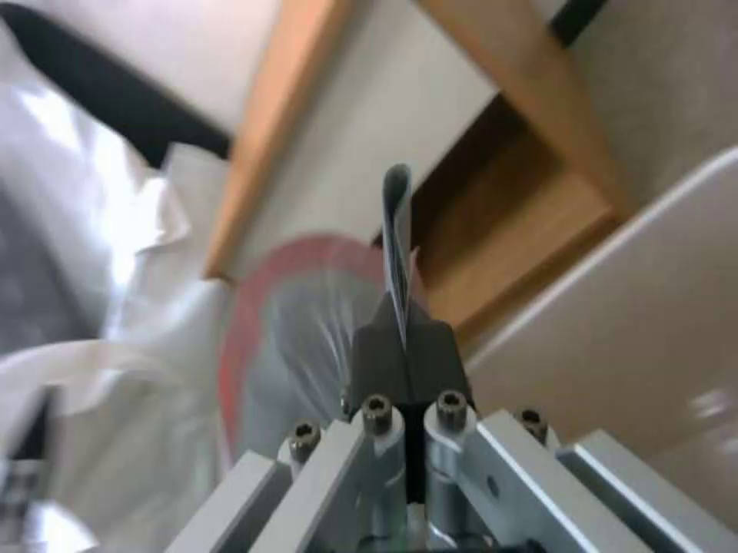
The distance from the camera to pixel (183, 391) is 42.9 centimetres.
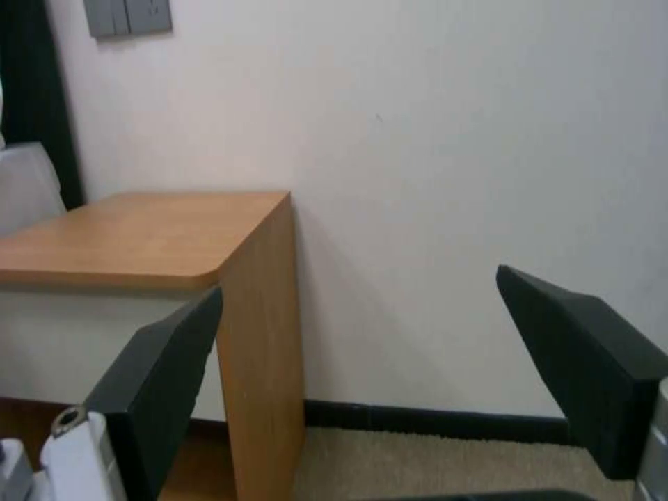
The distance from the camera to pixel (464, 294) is 69.6 centimetres.
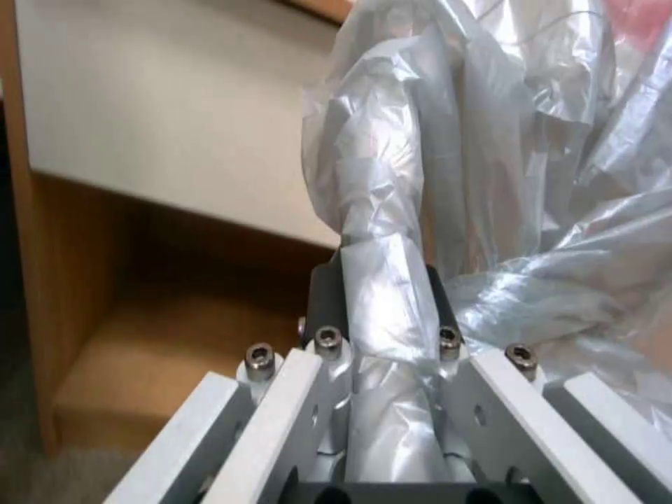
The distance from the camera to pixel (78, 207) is 36.0 centimetres.
